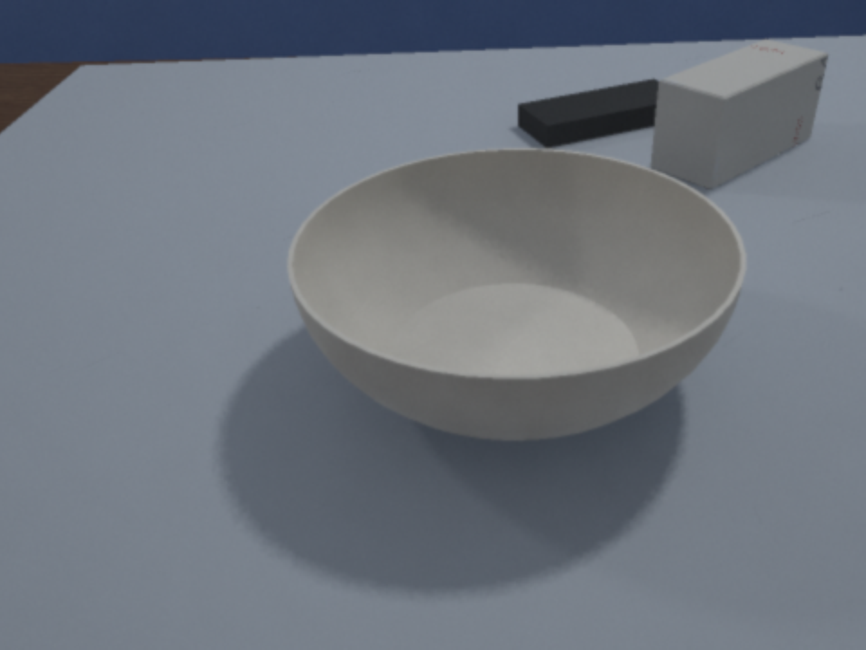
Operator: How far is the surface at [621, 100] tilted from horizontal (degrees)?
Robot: 0
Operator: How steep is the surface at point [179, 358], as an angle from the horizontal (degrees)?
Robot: 0
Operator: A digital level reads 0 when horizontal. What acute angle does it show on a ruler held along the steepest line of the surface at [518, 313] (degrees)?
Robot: 0
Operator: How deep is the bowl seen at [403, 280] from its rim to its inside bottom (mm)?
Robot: 38
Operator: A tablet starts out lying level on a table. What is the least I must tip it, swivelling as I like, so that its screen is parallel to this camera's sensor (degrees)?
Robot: 55
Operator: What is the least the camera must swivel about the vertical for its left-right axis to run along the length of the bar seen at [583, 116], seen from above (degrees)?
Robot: 20
